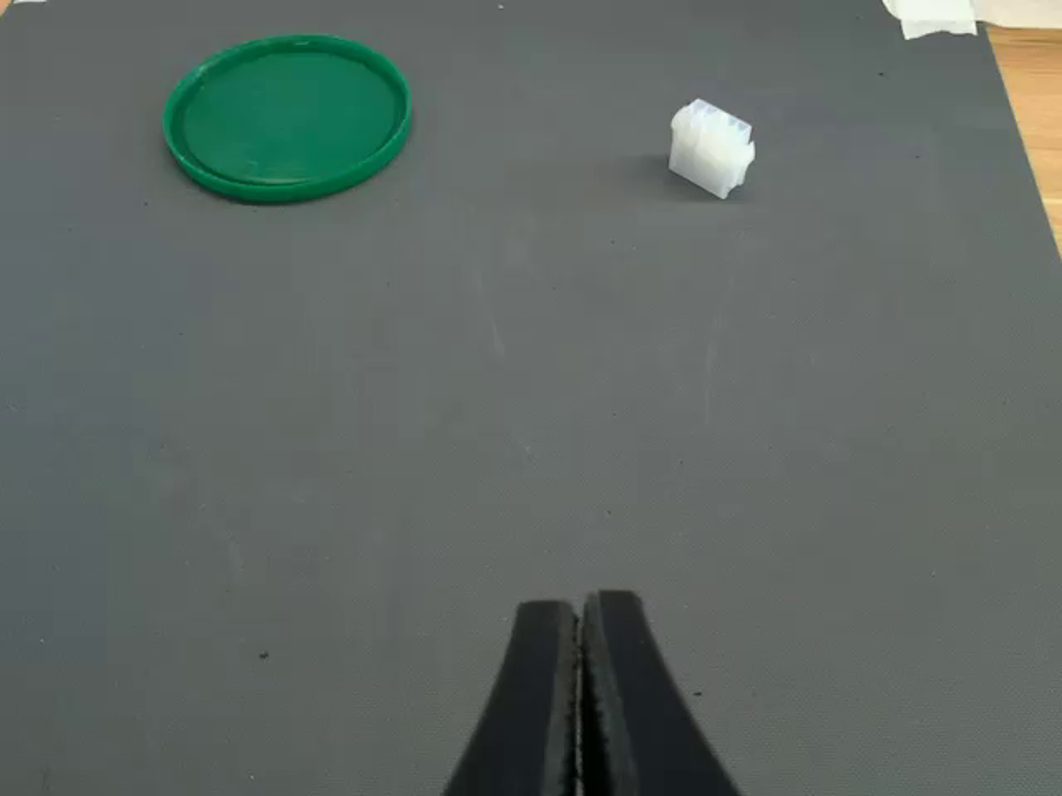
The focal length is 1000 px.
Query: If the hand sits mid-frame, which side of it, right or left, has less room to spare because of the white terminal at x=714, y=150?
[A] left
[B] right
Result: B
Query: If you stood in front of the camera, facing it, which way, right or left, would you turn your head to look straight at the green lid at x=282, y=116?
[A] right
[B] left
Result: A
Query: Which side of the green lid at x=282, y=116, left or right from the camera's view, is farther from the white terminal at x=714, y=150 for a hand to reach in?
[A] left
[B] right
Result: A
